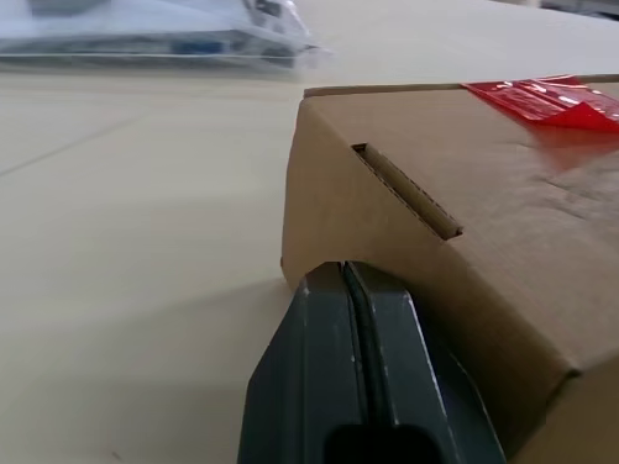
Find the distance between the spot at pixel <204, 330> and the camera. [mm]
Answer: 121 mm.
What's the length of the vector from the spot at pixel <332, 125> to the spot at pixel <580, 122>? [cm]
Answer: 7.3 cm.
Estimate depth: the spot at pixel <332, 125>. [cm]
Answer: 10.8 cm.
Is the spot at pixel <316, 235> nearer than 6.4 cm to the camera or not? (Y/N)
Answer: N.
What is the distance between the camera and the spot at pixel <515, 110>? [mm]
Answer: 138 mm.
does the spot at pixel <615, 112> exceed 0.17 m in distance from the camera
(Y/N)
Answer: N.
